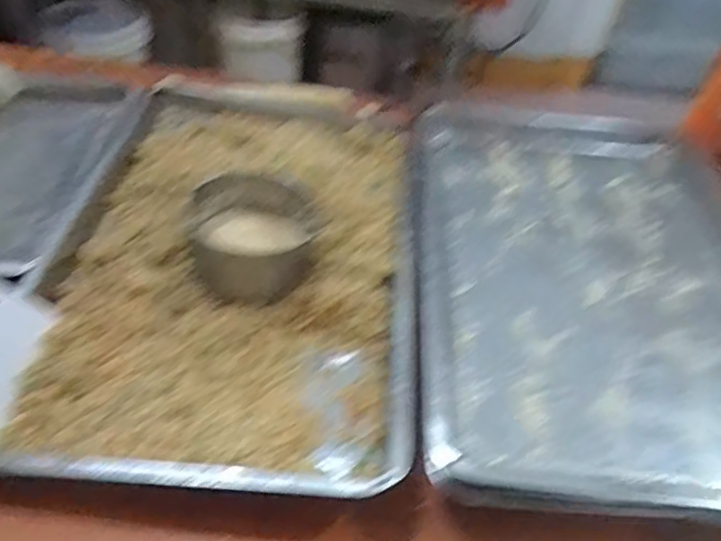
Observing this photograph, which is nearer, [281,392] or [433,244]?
[281,392]

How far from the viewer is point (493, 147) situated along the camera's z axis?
0.898m

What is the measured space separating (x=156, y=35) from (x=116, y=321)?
168.3 cm

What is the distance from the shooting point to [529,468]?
52.7cm

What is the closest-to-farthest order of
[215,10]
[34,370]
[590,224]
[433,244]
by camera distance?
[34,370] → [433,244] → [590,224] → [215,10]

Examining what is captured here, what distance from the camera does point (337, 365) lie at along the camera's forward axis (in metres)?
0.620

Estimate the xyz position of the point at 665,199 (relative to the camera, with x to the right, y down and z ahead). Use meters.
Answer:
(0.416, -0.097, 0.828)

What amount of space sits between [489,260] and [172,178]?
0.403 m

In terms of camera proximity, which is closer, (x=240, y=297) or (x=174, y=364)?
(x=174, y=364)

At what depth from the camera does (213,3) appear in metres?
2.034

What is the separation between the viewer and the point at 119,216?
72.2 centimetres

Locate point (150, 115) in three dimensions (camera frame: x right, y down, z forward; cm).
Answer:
(-29.6, -21.9, 85.8)

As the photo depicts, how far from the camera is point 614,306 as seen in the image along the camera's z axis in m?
0.690

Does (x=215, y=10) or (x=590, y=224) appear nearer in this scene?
(x=590, y=224)

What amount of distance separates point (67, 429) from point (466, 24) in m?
2.019

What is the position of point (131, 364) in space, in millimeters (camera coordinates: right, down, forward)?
(-218, 89, 576)

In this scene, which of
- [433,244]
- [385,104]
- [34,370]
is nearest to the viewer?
[34,370]

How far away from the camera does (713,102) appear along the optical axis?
1.025 meters

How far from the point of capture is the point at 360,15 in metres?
2.126

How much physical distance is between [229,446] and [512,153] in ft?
1.956

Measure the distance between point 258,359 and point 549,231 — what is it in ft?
1.333

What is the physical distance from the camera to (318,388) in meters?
0.594

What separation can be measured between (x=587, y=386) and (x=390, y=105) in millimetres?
580
